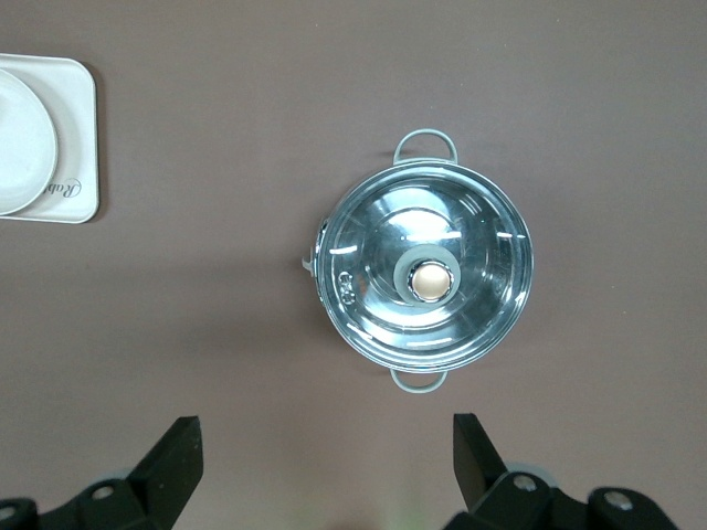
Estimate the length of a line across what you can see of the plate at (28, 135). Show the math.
Real span ~ 15.5 cm
Opposite edges: (28, 88), (28, 204)
Apparent span = 204 - 88 = 116 px
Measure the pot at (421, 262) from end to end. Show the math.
Real span ~ 23.8 cm
Opposite edges: (347, 342), (501, 191)
Apparent span = sqrt((501 - 347)**2 + (342 - 191)**2) = 216 px
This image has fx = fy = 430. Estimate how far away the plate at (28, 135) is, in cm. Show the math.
Distance = focal length * real span / apparent span = 430 * 15.5 / 116 = 57.5 cm
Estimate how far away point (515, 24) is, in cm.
55.1
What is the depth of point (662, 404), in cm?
62.2
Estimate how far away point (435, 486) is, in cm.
65.2
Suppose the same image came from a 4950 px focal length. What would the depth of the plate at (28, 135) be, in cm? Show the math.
Distance = focal length * real span / apparent span = 4950 * 15.5 / 116 = 661.4 cm
